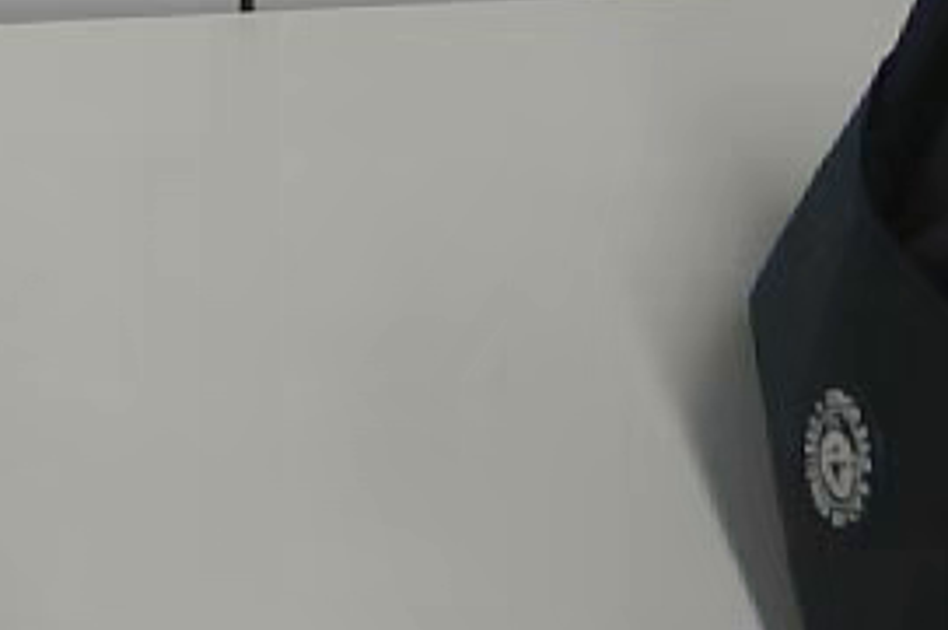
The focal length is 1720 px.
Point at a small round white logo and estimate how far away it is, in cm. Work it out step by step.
Pixel: (841, 460)
Opposite edges: (837, 390), (837, 526)
Apparent span = 526 - 390 = 136 px
Actual span ≈ 3.3 cm
Distance = focal length * actual span / apparent span = 1720 * 3.3 / 136 = 41.7 cm
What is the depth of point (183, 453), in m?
0.50
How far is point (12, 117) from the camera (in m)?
0.63
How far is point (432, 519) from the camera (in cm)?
47.9
